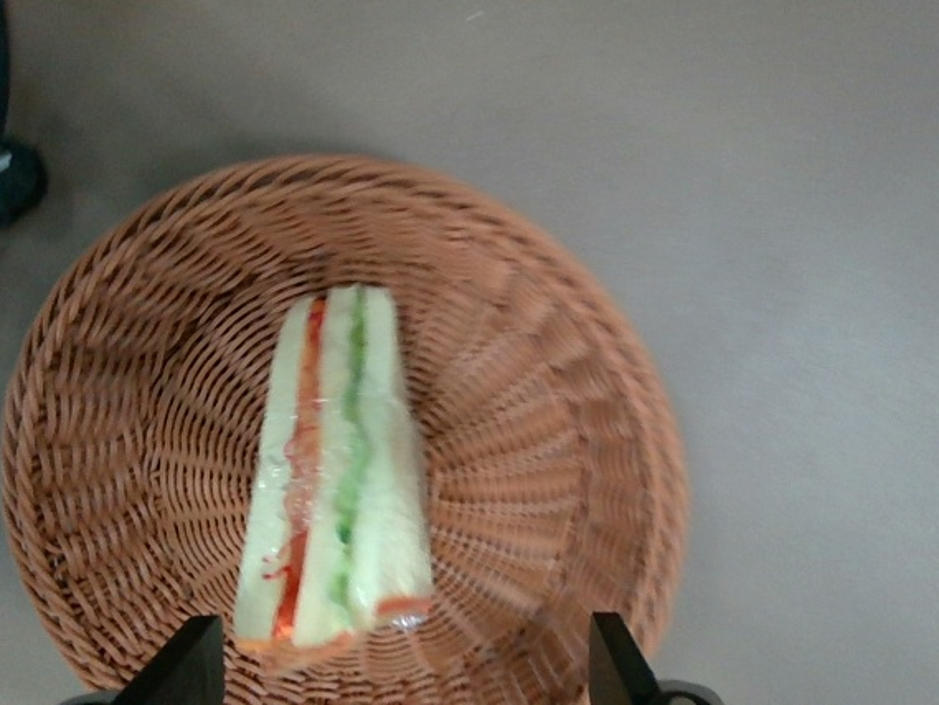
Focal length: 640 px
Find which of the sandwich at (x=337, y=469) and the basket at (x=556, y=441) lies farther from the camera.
The basket
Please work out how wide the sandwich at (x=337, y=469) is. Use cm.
About 6.5 centimeters
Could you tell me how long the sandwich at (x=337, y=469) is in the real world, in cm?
About 14.5 centimeters
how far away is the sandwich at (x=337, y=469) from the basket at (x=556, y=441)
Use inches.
About 4.2 inches
